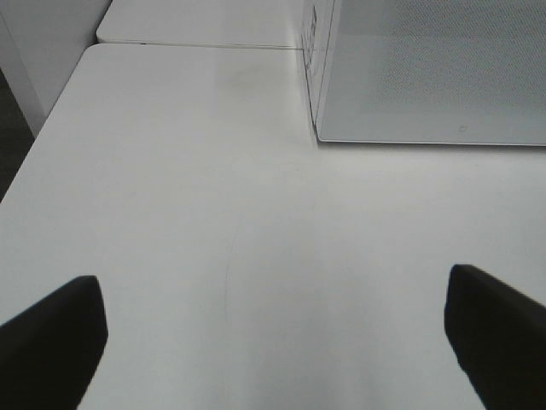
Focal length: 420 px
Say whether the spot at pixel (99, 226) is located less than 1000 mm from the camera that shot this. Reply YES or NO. YES
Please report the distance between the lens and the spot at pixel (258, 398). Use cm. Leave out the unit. 34.0
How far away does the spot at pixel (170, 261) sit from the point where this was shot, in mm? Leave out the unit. 423
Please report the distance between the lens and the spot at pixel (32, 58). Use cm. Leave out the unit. 53.2
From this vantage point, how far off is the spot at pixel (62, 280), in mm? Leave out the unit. 405
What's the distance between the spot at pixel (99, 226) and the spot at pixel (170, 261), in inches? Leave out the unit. 3.6
